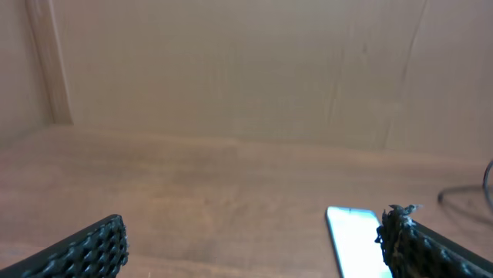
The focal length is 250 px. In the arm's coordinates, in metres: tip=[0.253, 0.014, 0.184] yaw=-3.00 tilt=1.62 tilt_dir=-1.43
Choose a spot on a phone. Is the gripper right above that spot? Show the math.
Phone: pixel (353, 222)
Spot straight below the gripper: below the image
Offset right in the image ~ 0.172 m
Offset up in the image ~ 0.215 m
Image right, in the arm's axes = (cos(yaw), sin(yaw)) = (cos(-3.00), sin(-3.00)) = (-0.990, -0.141)
Image up, in the arm's axes = (-sin(yaw), cos(yaw)) = (0.141, -0.990)
Move = offset right * image right + offset up * image up = 0.172 * (-0.990, -0.141) + 0.215 * (0.141, -0.990) = (-0.140, -0.237) m
Target = tip + move = (0.253, 0.014) + (-0.140, -0.237) = (0.113, -0.223) m
Distance to move = sqrt((-0.140)**2 + (-0.237)**2) = 0.275 m
Lined up (within 0.02 m)? 0.275 >= 0.02, so no
